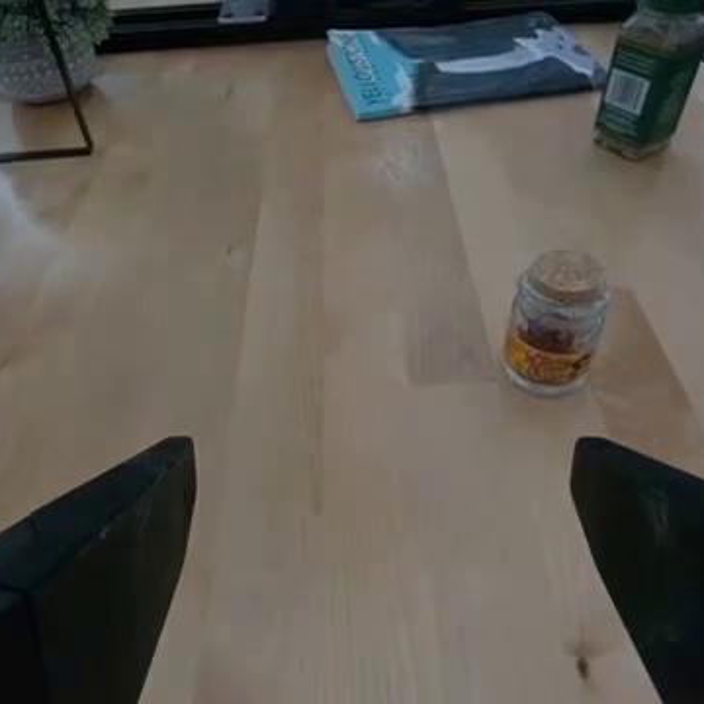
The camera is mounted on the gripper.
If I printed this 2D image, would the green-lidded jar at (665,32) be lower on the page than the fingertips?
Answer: no
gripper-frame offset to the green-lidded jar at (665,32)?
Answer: right 196 mm; up 113 mm; forward 337 mm
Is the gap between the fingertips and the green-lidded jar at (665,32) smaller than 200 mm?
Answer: no
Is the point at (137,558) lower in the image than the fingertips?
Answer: yes
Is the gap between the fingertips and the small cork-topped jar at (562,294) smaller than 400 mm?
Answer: yes
